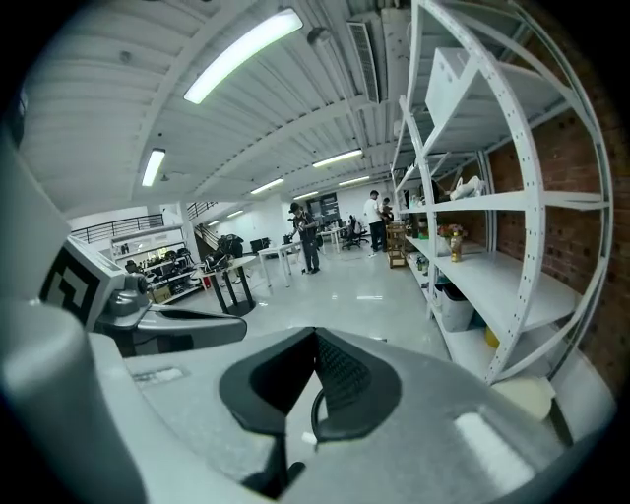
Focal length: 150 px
For this image, determine the depth of pixel column 414, row 306. Report lengths in m.
1.39
Estimate depth: pixel column 362, row 281. Report lengths in m.
2.36
Give me the direct distance from pixel column 360, row 219 to pixel column 362, row 281. Report lengths in m.
3.26
For my depth test, please say which of pixel column 251, row 204 and pixel column 205, row 147 is the farther object.
pixel column 251, row 204
I'm wondering how far pixel column 251, row 204 is from pixel column 251, row 162. Report lengths in m.
1.94
